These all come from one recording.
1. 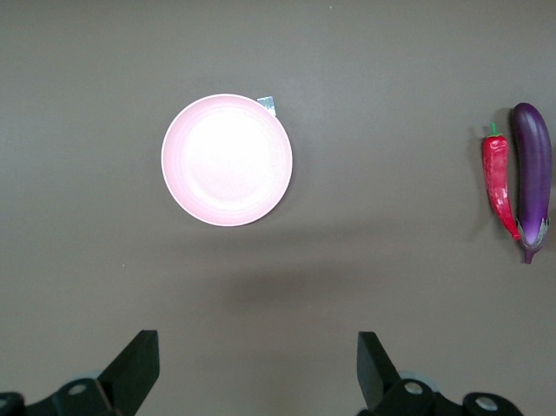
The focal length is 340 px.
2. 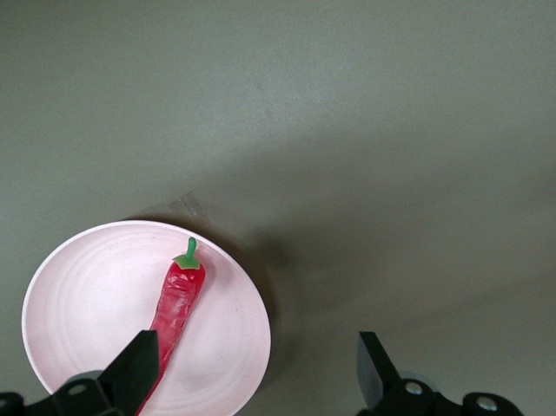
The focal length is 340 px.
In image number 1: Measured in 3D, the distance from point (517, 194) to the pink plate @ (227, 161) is 46.6 centimetres.
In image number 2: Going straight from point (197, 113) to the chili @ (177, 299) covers 14.7 centimetres.
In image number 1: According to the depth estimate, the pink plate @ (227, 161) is 52.3 centimetres from the camera.
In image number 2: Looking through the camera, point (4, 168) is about 26.5 centimetres away.
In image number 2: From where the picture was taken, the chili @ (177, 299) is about 26.6 centimetres away.
